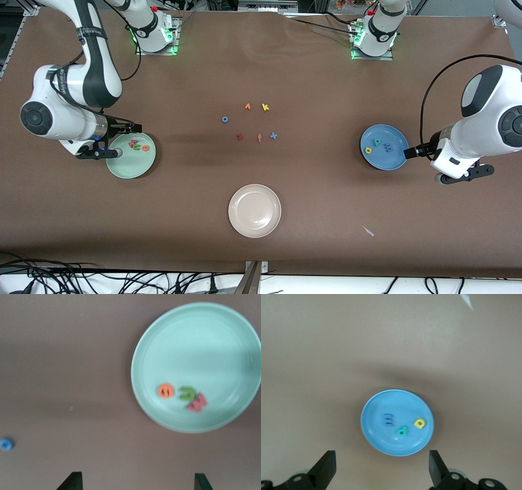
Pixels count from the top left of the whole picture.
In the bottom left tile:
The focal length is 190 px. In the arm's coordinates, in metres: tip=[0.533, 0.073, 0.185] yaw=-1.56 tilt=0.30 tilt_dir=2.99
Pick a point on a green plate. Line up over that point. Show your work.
Green plate: at (210, 348)
Spot straight below the gripper: (150, 401)
Offset right in the picture ≈ 0.093 m
Offset up in the picture ≈ 0.086 m
Picture right, in the arm's axes = (cos(yaw), sin(yaw)) = (cos(-1.56), sin(-1.56)) = (0.011, -1.000)
Picture up, in the arm's axes = (-sin(yaw), cos(yaw)) = (1.000, 0.011)
Move = offset right · picture right + offset up · picture up = 0.093 · (0.011, -1.000) + 0.086 · (1.000, 0.011) = (0.087, -0.092) m
New position = tip + move = (0.533, 0.073) + (0.087, -0.092) = (0.620, -0.019) m
Distance to move = √(0.087² + (-0.092)²) = 0.127 m
Lined up before moving (within 0.02 m)? 0.127 ≥ 0.02, so no
